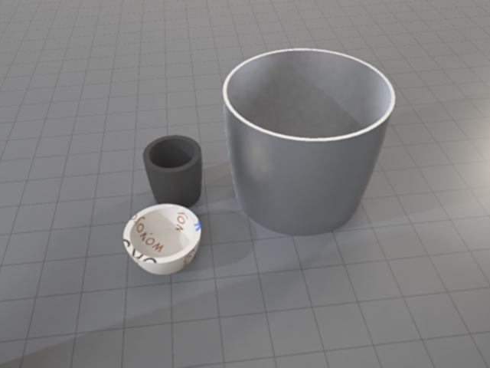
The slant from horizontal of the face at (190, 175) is 88 degrees.
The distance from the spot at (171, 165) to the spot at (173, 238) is 65 millimeters.
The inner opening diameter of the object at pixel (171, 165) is 33 millimeters.
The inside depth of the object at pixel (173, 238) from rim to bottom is 16 millimeters.
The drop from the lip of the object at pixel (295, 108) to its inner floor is 86 millimeters.
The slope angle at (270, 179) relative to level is 87 degrees.
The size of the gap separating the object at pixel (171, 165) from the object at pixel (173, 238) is 11 millimeters.
